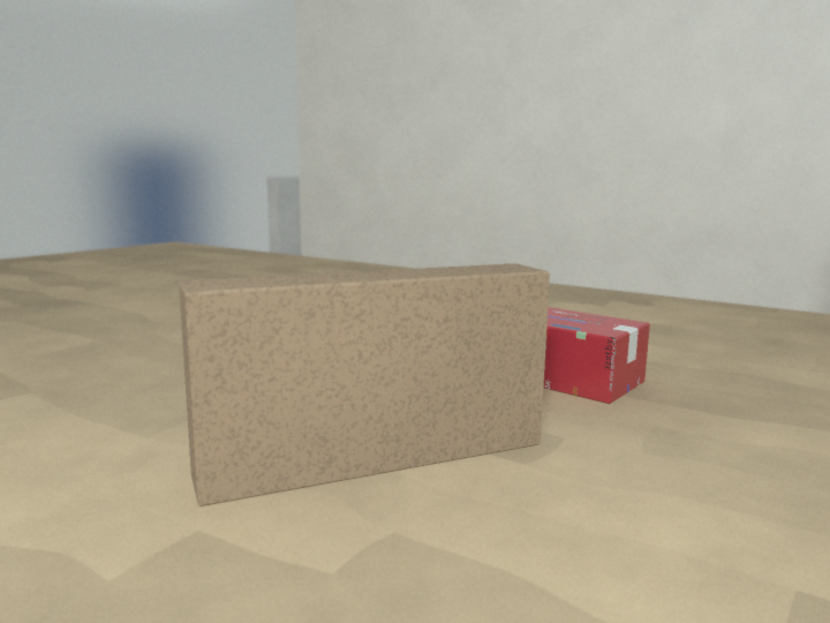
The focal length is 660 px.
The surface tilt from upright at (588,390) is 1 deg.
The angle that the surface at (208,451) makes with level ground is 90 deg.
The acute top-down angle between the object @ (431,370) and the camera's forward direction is 66 deg.
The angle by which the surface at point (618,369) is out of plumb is 0 deg.
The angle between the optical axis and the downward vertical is 78 deg.
